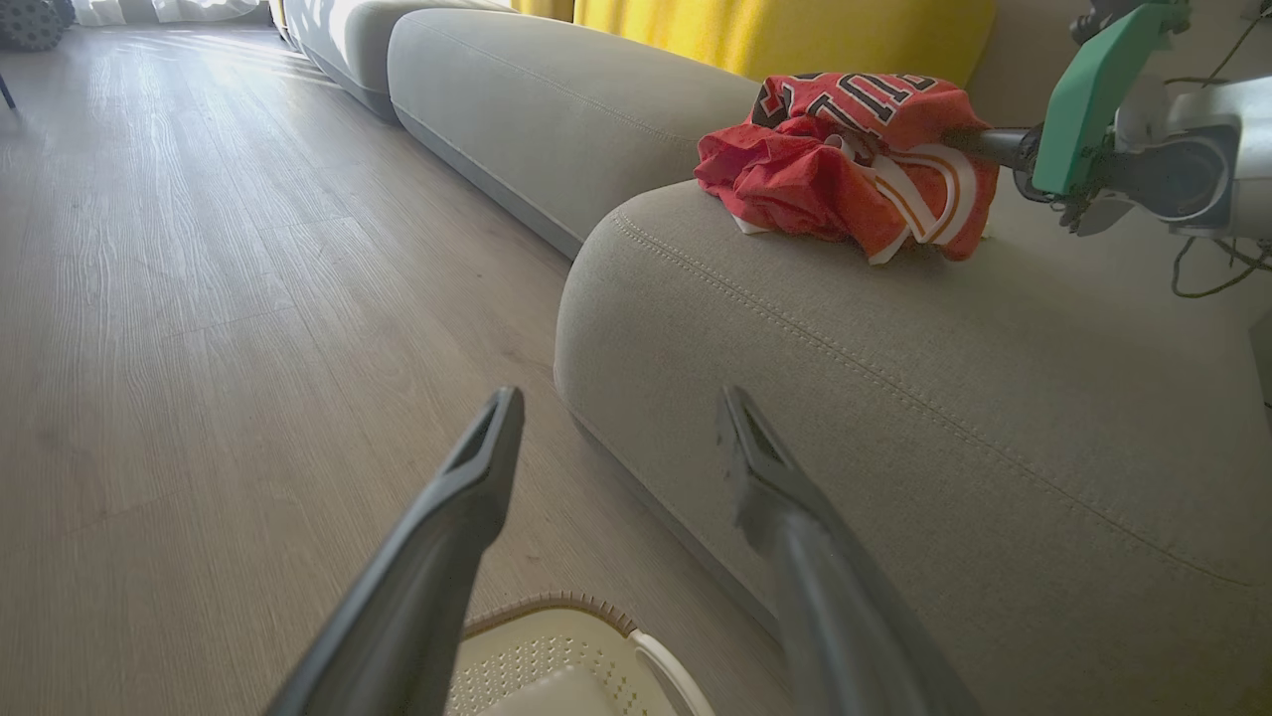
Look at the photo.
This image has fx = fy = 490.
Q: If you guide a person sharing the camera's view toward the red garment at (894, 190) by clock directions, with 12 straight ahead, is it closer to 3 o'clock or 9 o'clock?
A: 3 o'clock
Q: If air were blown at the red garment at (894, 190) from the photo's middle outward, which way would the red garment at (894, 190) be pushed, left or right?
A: right
